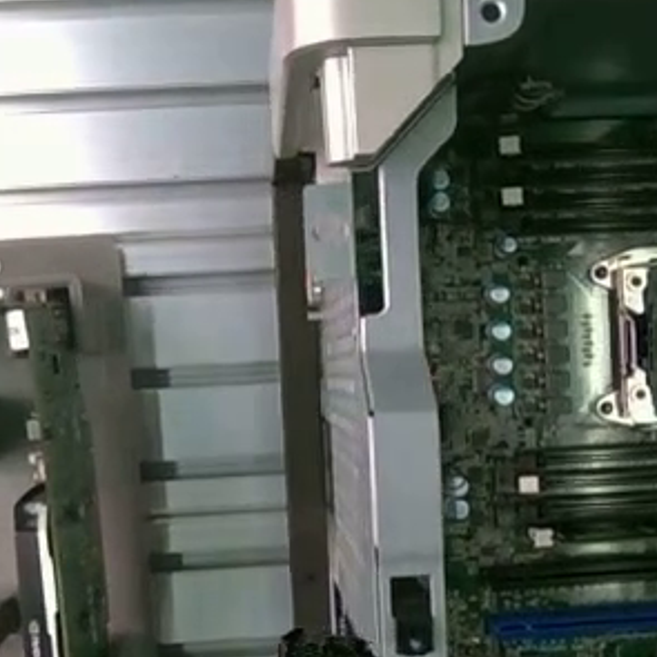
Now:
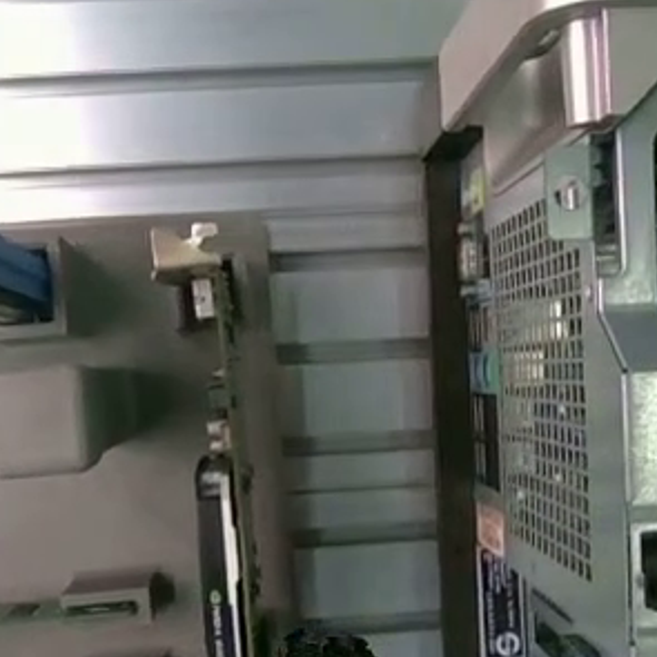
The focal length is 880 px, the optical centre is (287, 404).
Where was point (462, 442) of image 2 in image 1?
[312, 467]
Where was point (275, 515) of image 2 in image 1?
[127, 540]
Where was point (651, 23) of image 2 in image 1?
[398, 61]
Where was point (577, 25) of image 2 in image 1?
[332, 63]
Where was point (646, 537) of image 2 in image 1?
[396, 581]
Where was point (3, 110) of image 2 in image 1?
out of view
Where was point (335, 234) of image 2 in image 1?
[191, 258]
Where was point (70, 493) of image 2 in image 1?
out of view
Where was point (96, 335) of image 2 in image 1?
out of view
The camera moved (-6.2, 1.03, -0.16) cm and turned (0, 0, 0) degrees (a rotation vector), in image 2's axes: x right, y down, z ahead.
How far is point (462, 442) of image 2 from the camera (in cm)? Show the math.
Same point in image 1: (312, 467)
Lens distortion: small
With the camera's turn undone = (312, 467) rotated by (0, 0, 0) degrees = (312, 467)
Parallax in x = 312 - 462 = -150 px
Pixels from centre = 312 - 287 = 25 px
Depth = (focal length * move right - pixels from centre * move ahead) / parallax = (880 * (-6.2) - 25 * (-0.16)) / (-150) = (-5456 - (-4)) / (-150) = -5452 / (-150) = 36.3 cm
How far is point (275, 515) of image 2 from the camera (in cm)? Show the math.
Same point in image 1: (127, 540)
Lens distortion: small
With the camera's turn undone = (127, 540) rotated by (0, 0, 0) degrees = (127, 540)
Parallax in x = 127 - 275 = -148 px
Pixels from centre = 127 - 287 = -160 px
Depth = (focal length * move right - pixels from centre * move ahead) / parallax = (880 * (-6.2) - (-160) * (-0.16)) / (-148) = (-5456 - 25.6) / (-148) = -5481.6 / (-148) = 37.0 cm
